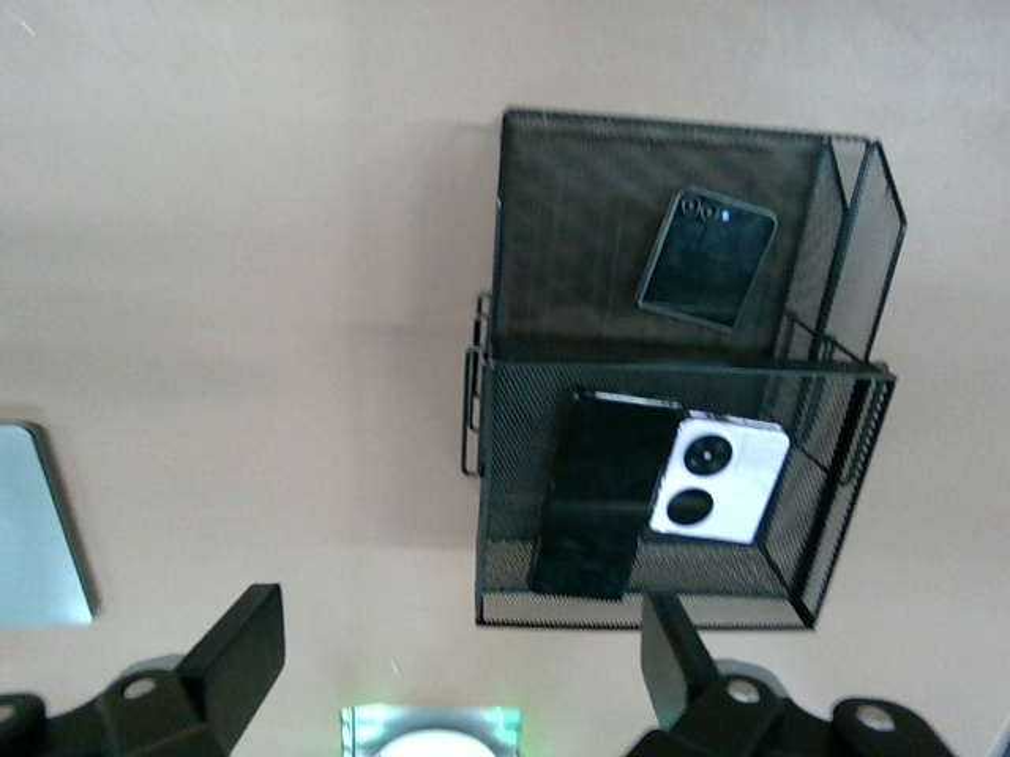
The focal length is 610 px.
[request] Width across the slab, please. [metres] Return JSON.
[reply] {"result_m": 0.070}
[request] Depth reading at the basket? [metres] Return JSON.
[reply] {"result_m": 0.351}
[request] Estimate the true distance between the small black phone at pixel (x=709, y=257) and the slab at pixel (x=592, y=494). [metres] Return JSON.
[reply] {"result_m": 0.182}
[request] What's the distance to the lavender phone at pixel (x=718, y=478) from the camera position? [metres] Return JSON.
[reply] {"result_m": 0.399}
